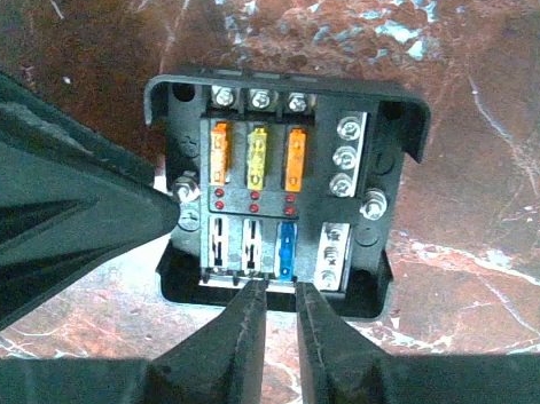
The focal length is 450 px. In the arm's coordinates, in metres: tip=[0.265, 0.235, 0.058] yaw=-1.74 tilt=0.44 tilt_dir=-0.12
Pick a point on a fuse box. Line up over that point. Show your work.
Fuse box: at (287, 196)
Spot straight below the gripper: (270, 257)
Offset right in the image ≈ 0.006 m
Offset up in the image ≈ 0.024 m
Image right, in the arm's axes = (cos(yaw), sin(yaw)) = (cos(-1.74), sin(-1.74)) = (-0.168, -0.986)
Image up, in the arm's axes = (-sin(yaw), cos(yaw)) = (0.986, -0.168)
Move = offset right × image right + offset up × image up = 0.006 × (-0.168, -0.986) + 0.024 × (0.986, -0.168) = (0.023, -0.010) m
Goal = tip + move = (0.265, 0.235) + (0.023, -0.010) = (0.288, 0.225) m
Length of the move = √(0.023² + (-0.010)²) = 0.025 m
Already lined up (within 0.02 m)? 0.025 ≥ 0.02, so no
